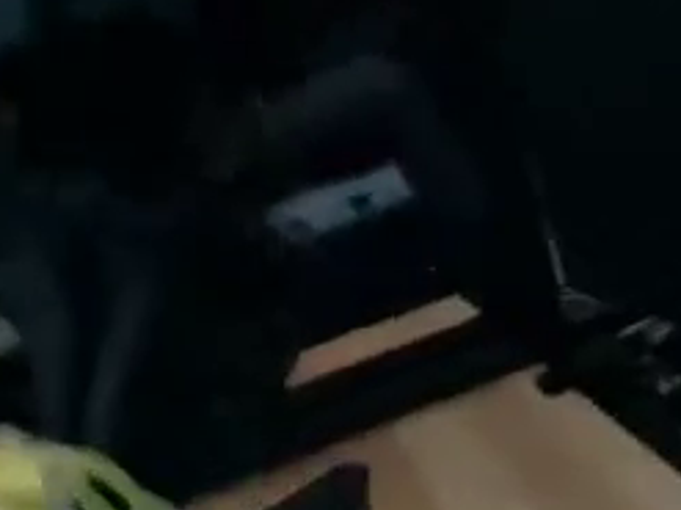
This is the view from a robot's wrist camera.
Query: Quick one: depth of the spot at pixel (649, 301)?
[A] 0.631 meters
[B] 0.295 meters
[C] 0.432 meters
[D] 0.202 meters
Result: [A]
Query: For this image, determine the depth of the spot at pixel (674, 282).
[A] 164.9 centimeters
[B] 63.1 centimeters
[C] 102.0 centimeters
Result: [B]
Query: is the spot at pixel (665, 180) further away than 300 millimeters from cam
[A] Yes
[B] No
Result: [A]
